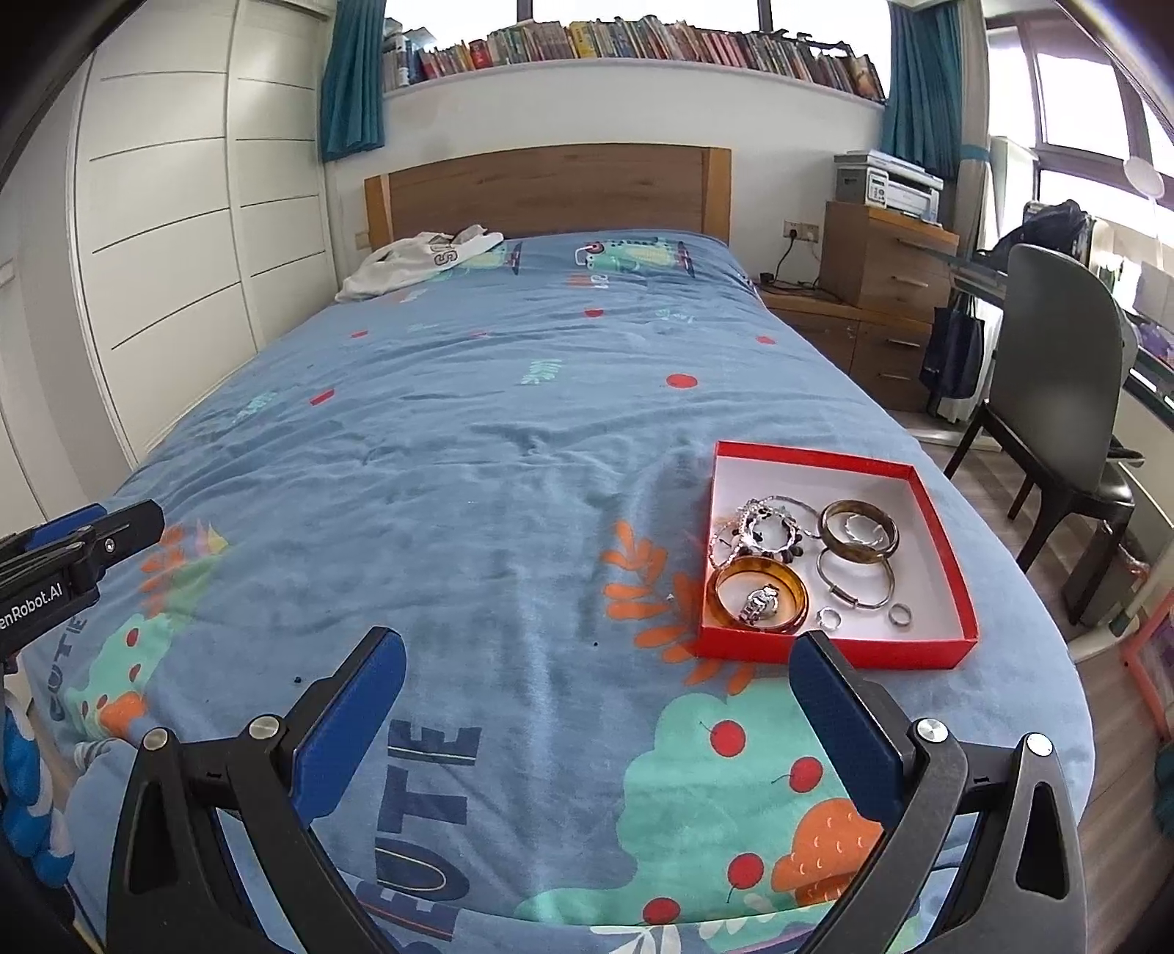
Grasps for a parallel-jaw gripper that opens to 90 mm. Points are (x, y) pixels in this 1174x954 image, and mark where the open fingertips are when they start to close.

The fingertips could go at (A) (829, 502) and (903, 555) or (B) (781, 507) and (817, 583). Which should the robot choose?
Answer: A

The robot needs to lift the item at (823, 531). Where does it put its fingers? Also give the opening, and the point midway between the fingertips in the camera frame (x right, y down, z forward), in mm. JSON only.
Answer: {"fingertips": [[813, 513], [900, 557]], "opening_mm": 90, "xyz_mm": [224, 29, 344]}

